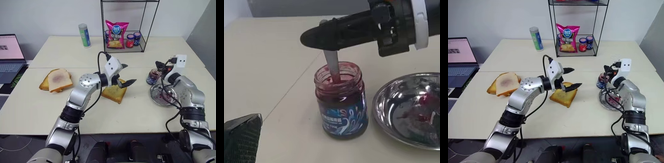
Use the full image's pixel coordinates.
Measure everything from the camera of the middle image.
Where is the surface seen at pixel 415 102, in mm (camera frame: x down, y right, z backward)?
(27, 107, -323)

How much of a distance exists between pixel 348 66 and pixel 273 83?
18.8cm

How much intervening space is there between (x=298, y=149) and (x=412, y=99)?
15.9cm

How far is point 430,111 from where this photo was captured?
1.007 feet

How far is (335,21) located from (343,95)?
2.95 inches

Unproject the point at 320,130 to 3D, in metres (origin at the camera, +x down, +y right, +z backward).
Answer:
(0.062, -0.015, -0.316)

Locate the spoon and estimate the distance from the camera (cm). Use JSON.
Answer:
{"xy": [332, 65], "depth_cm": 26.6}

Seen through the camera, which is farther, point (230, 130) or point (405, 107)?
point (405, 107)

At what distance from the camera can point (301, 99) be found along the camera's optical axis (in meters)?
0.378

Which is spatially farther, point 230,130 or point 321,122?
point 321,122

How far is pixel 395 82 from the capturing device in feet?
1.100

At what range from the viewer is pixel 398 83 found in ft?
1.100

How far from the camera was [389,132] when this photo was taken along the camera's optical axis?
27.3cm

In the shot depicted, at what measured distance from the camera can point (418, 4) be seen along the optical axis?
205mm

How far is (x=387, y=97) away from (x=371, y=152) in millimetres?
82

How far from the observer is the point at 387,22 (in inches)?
8.52

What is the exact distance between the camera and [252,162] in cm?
8.6

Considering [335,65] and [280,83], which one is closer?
[335,65]

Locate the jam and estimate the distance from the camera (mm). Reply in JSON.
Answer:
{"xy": [337, 86], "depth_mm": 262}
